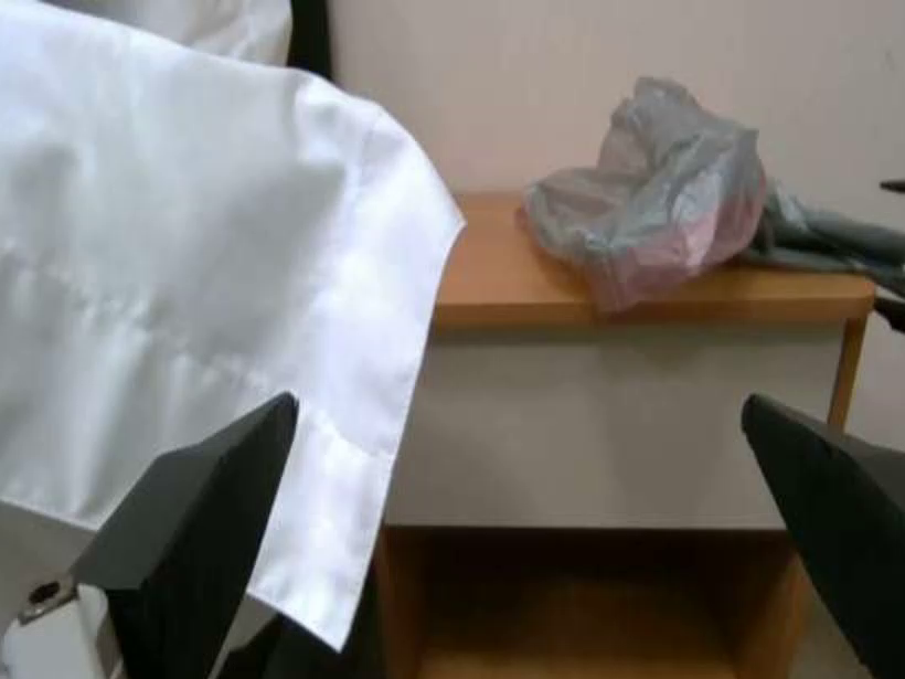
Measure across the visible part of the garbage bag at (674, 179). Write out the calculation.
True span ~ 13.9 cm
Opposite edges: (581, 271), (734, 121)
Span in the image = sqrt((734 - 581)**2 + (271 - 121)**2) = 214 px
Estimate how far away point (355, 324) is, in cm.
15.8
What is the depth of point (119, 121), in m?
0.14
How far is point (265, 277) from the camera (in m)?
0.16
